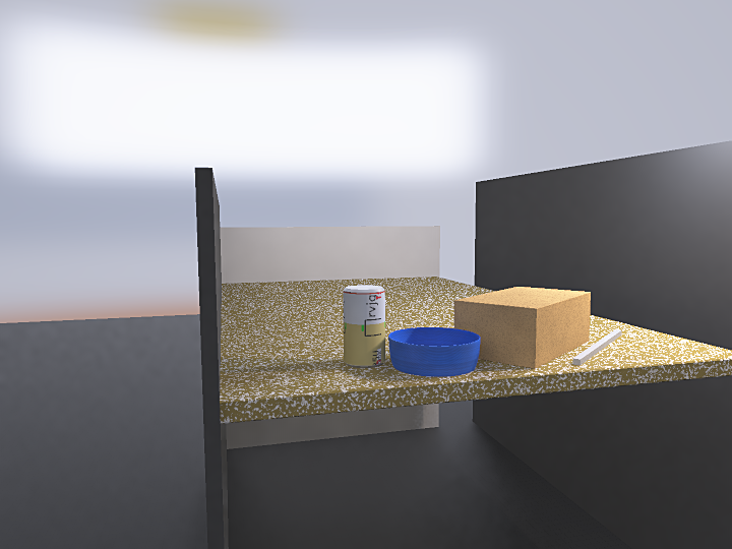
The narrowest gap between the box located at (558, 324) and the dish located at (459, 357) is 0.7 cm.
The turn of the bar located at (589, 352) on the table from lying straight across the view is 53°.
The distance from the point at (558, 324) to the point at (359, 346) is 33.3 cm.
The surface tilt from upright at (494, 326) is 0°.
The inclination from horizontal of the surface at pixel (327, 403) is 90°.
